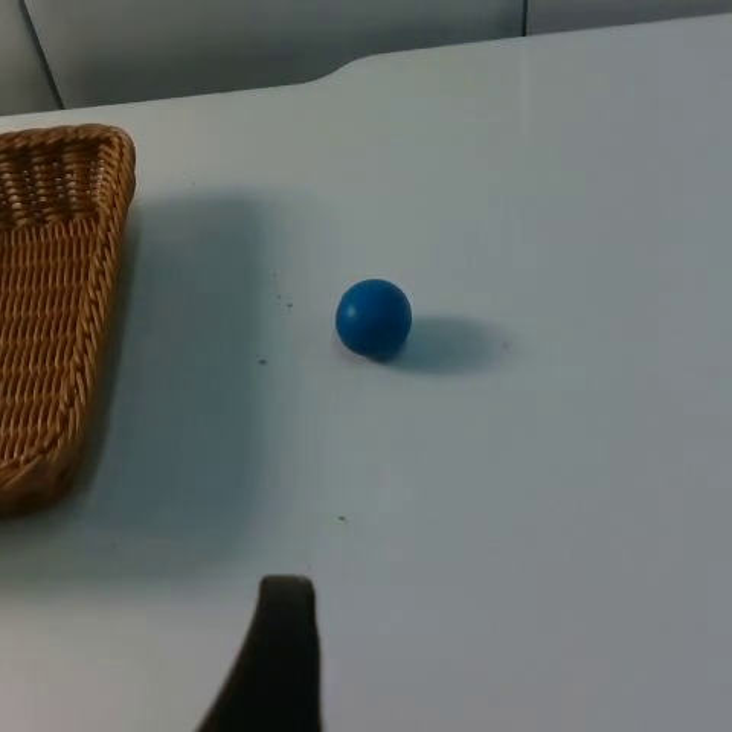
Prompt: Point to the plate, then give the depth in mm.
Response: Plate not visible

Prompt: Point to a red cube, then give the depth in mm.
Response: Not in view

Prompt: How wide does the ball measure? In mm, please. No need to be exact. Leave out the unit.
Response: 42

